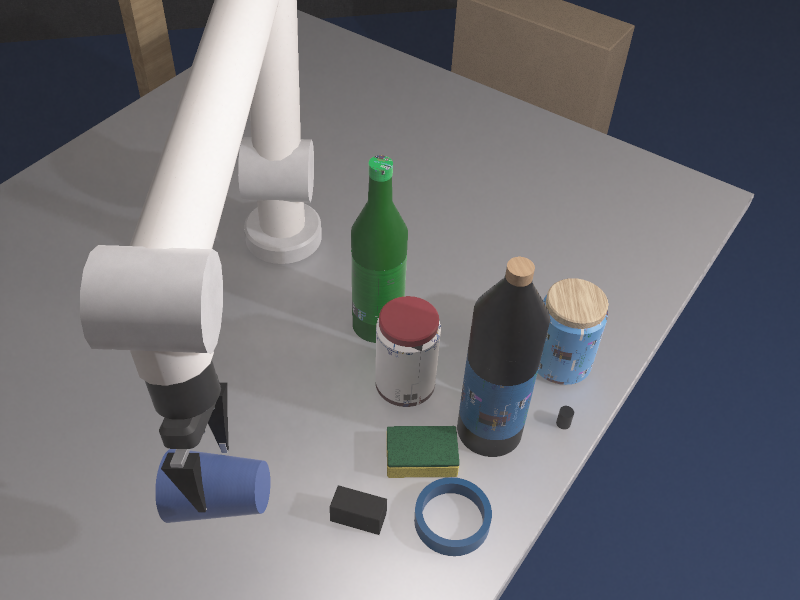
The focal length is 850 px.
Q: What's the camera depth reading for the bottle near 502,362?
A: 97.3 cm
Q: What's the camera depth reading for the cap near 565,417?
A: 113.1 cm
Q: What's the camera depth reading for the box near 358,510?
A: 101.9 cm
Q: What's the camera depth reading for the cup near 220,487?
A: 86.7 cm
